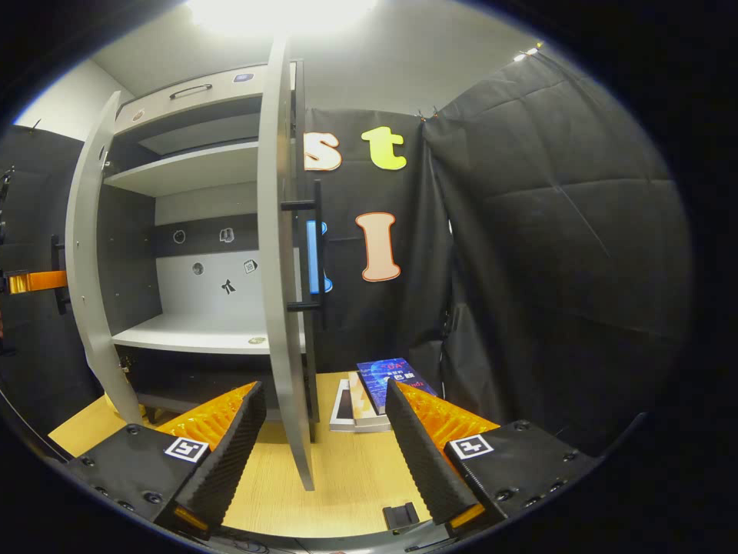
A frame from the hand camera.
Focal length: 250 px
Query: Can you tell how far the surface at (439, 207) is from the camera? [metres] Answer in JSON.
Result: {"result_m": 1.021}
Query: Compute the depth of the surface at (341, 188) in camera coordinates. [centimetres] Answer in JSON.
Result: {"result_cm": 94.4}
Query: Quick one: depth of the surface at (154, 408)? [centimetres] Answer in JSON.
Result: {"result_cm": 37.5}
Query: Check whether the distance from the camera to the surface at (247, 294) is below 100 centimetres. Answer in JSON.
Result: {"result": true}
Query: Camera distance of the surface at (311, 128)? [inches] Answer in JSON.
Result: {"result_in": 35.4}
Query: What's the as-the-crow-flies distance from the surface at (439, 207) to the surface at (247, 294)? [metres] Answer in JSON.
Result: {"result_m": 0.862}
